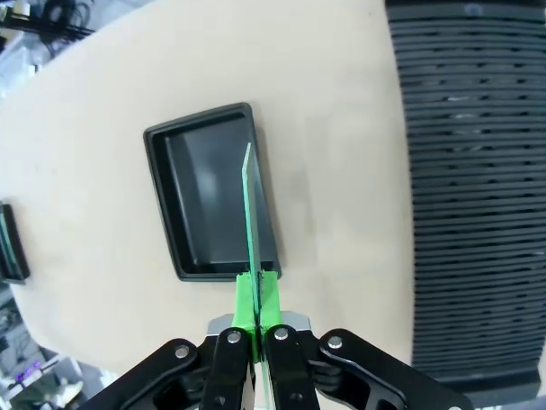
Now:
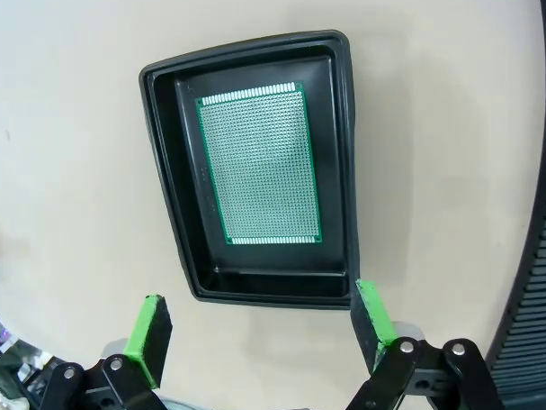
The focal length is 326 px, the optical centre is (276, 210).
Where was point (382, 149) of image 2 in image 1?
[288, 172]
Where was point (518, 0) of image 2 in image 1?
[374, 53]
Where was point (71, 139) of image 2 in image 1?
[101, 177]
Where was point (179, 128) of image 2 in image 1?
[169, 167]
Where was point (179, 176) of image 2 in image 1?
[168, 197]
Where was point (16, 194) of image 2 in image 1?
[57, 218]
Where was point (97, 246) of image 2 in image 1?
[117, 253]
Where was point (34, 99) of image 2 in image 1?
[75, 149]
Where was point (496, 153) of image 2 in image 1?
[369, 165]
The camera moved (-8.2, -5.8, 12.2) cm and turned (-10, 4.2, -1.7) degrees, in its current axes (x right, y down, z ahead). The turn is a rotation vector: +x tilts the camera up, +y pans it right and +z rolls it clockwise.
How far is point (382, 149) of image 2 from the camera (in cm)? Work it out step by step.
In image 1: (288, 172)
Lens distortion: too large to triangulate
Depth ≈ 21.0 cm
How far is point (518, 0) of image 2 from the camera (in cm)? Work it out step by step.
In image 1: (374, 53)
Lens distortion: too large to triangulate
Depth ≈ 14.2 cm
